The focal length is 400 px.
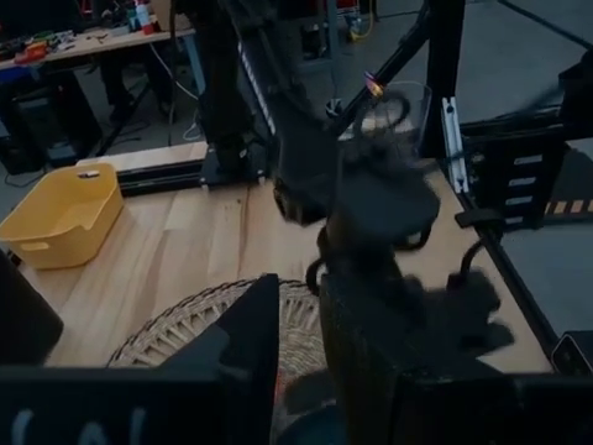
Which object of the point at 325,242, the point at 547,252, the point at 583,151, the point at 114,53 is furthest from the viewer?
the point at 114,53

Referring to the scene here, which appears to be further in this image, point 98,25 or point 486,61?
point 486,61

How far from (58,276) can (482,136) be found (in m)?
0.768

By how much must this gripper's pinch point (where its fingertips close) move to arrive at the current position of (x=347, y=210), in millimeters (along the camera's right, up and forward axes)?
(31, 28, 161)

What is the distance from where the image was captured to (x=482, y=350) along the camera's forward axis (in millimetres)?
323

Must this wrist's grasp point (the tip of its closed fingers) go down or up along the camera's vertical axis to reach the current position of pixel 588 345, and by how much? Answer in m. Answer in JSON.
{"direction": "down", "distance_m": 0.091}

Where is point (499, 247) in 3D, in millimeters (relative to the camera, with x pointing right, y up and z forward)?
(273, -34, 557)

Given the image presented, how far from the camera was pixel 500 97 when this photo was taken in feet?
9.712

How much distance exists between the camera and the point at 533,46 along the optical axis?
3.665m

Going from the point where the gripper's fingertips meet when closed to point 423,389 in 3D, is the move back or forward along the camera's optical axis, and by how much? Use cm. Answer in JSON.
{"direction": "back", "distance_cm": 5.6}

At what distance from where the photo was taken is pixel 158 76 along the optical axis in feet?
10.526

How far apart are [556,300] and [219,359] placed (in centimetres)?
181.2

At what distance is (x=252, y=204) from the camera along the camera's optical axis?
2.310 ft

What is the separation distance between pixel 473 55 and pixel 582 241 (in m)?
2.490

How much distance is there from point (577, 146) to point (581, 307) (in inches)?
49.28

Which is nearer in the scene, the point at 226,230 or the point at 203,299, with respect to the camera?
the point at 203,299

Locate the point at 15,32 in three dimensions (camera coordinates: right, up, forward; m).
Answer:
(-2.331, 1.574, 3.145)

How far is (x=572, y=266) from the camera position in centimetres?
167.9

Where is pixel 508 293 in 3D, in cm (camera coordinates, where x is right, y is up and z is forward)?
(25.4, -8.6, 49.6)

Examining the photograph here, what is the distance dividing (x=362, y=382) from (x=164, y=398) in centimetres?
5.0

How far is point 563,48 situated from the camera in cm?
351.9

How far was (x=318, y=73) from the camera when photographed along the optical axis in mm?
3646

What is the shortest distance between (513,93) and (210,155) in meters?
2.888

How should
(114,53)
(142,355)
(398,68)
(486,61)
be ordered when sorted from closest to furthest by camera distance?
(142,355)
(398,68)
(114,53)
(486,61)

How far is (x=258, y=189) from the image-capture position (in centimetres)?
73.7

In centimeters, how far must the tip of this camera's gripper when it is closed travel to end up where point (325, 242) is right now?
23.1

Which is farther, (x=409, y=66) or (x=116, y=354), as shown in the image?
(x=409, y=66)
